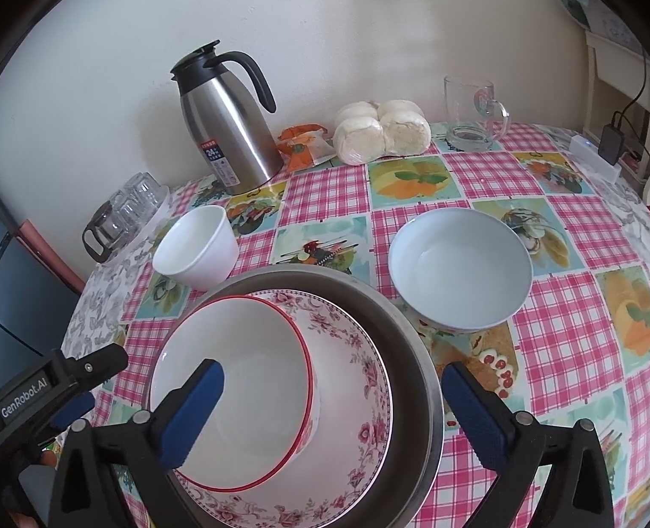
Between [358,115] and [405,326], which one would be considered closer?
[405,326]

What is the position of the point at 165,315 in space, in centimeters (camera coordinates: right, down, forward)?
(-22.3, 6.8, 31.2)

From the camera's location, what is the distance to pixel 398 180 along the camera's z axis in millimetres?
335

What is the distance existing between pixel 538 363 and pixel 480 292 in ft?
0.28

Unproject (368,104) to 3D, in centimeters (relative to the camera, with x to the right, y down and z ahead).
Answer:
(7.2, -27.5, 38.5)

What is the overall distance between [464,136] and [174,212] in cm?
58.2

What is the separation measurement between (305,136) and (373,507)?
48.2 centimetres

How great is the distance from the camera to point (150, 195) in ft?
1.71

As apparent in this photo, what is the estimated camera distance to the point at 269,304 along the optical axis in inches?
5.56

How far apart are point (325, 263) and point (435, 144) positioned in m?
0.29

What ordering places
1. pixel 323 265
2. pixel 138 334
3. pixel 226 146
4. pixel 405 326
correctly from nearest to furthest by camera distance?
pixel 405 326, pixel 323 265, pixel 138 334, pixel 226 146

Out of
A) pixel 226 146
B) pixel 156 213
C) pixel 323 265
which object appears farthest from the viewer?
pixel 156 213

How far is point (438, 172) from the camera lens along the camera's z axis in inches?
12.82

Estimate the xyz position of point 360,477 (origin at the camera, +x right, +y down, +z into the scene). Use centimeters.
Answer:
(1.9, 12.0, 11.0)

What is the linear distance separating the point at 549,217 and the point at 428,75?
0.36 m

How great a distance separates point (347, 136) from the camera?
0.35m

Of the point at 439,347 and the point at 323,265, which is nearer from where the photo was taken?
the point at 439,347

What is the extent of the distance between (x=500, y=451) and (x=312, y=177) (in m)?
0.41

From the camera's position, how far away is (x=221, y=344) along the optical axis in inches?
6.62

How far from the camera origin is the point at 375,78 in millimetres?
417

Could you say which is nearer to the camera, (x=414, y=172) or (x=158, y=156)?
(x=414, y=172)

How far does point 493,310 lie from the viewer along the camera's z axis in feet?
0.52

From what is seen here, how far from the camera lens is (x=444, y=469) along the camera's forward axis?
130 millimetres
